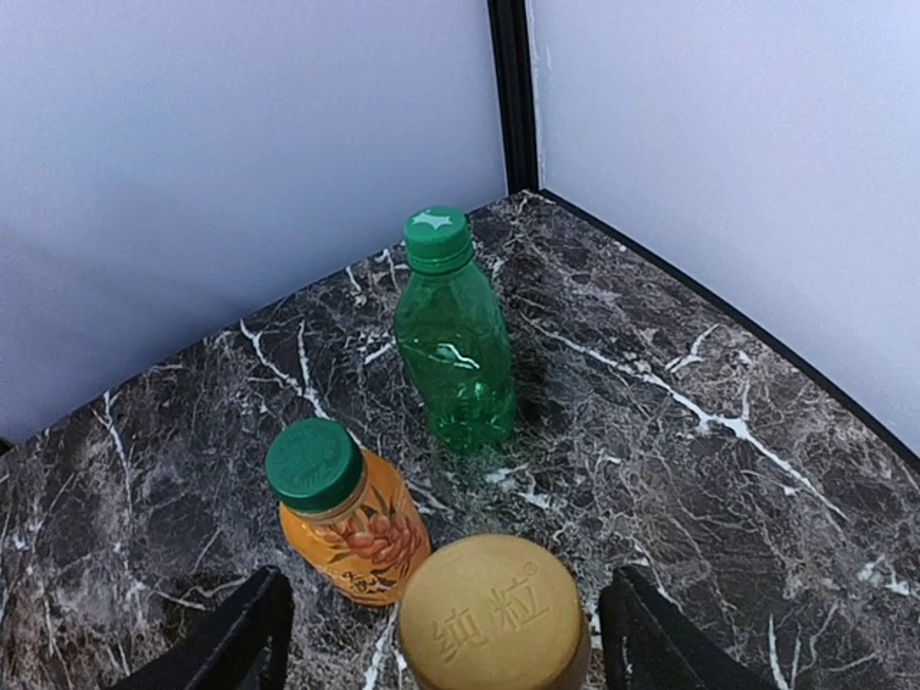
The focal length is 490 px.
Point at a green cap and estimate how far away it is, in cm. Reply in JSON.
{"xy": [314, 463], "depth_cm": 18.6}
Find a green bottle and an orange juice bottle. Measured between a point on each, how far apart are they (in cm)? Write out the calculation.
Green bottle: pixel (452, 337), depth ≈ 24.2 cm
Orange juice bottle: pixel (350, 516), depth ≈ 19.5 cm
Offset in the image plane ≈ 8.7 cm
Depth offset = 24.2 − 19.5 = 4.7 cm
Total distance = √(offset in the image plane² + depth offset²) = √(8.7² + 4.7²) = 9.9 cm
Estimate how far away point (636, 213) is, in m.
0.462
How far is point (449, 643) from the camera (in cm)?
8.8
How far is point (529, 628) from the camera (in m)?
0.087
